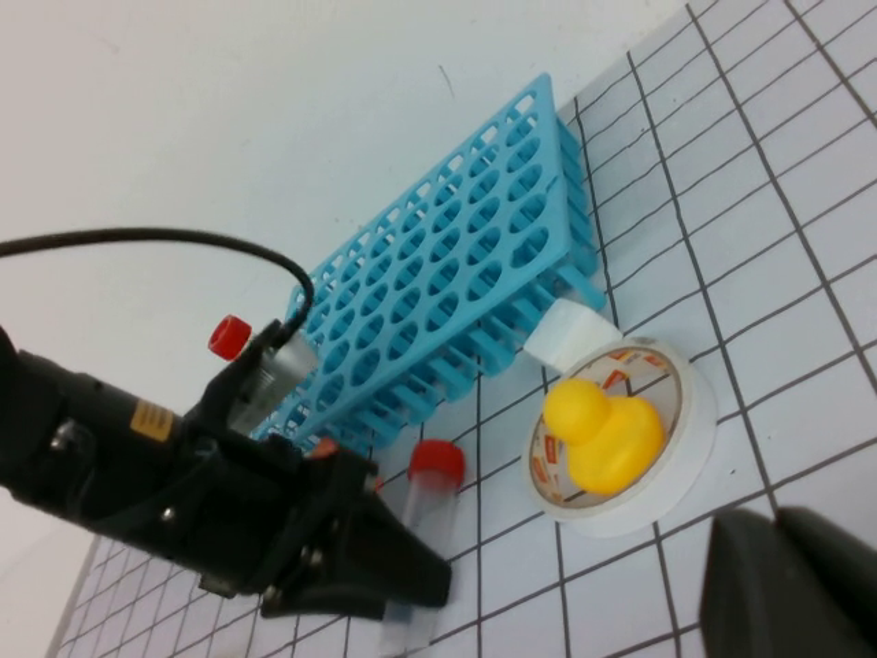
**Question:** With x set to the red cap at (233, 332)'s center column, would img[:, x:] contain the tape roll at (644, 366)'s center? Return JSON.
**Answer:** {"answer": "yes"}

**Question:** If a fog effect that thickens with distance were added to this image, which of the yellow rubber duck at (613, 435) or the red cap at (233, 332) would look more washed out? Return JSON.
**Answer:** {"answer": "the red cap"}

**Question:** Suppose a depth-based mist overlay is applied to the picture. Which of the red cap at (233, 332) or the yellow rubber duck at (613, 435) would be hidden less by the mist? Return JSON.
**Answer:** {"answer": "the yellow rubber duck"}

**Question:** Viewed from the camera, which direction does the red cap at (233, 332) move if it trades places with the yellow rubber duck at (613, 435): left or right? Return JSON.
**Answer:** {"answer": "right"}

